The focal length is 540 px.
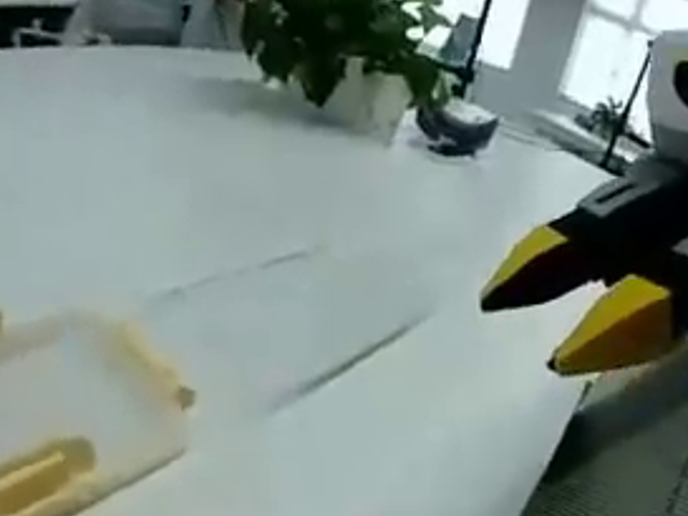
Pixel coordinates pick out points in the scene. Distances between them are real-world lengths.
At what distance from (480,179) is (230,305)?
2.050 feet

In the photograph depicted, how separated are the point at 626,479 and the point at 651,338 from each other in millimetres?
167

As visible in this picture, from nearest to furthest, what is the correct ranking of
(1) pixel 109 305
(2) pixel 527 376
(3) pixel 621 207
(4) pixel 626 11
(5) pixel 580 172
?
(3) pixel 621 207, (1) pixel 109 305, (2) pixel 527 376, (5) pixel 580 172, (4) pixel 626 11

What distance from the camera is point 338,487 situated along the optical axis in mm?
235

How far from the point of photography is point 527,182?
989 millimetres

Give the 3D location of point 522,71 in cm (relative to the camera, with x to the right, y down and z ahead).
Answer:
(196.4, -203.0, 533.2)

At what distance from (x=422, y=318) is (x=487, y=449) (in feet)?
0.435

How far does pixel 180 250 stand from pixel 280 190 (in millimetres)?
188

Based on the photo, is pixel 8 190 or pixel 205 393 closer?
pixel 205 393

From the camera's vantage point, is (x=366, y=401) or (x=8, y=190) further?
(x=8, y=190)

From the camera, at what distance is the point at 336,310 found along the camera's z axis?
37.4cm

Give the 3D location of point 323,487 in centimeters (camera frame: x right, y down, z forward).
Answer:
(-0.8, 10.6, 23.2)

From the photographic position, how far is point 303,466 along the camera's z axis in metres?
0.239

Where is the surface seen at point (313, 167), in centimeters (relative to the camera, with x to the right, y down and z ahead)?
(-3.6, -11.2, 65.1)

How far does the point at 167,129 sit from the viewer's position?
62.7cm

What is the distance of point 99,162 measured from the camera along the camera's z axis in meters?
0.484

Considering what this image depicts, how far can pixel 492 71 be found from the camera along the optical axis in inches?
216.81

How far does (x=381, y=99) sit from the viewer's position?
0.868m

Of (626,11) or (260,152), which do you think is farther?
(626,11)

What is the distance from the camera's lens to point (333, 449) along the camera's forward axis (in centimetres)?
25.6

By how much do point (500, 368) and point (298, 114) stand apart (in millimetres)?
631

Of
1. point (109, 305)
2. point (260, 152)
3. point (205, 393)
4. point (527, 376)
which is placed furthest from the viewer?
point (260, 152)

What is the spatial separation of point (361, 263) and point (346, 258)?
0.045 feet
